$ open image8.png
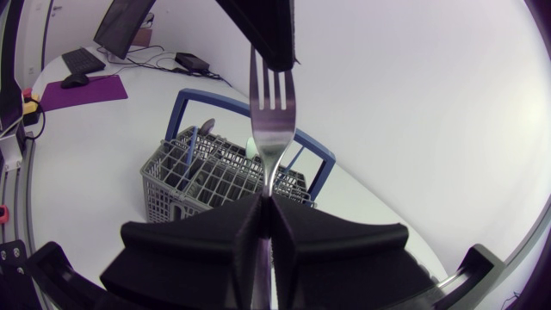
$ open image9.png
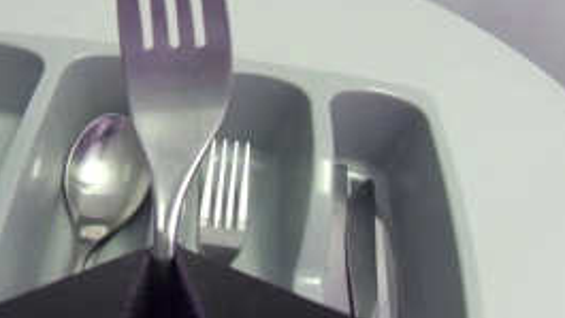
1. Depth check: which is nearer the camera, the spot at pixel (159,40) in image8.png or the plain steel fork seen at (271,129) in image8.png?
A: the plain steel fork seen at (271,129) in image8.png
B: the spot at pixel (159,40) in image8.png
A
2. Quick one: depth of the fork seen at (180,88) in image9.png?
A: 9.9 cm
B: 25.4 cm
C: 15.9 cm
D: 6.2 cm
A
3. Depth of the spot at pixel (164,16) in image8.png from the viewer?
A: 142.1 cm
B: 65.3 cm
A
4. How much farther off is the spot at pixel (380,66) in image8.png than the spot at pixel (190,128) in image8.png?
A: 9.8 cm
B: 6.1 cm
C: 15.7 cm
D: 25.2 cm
D
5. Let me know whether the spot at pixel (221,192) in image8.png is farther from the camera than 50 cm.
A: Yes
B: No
B
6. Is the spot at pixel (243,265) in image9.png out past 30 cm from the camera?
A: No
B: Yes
A
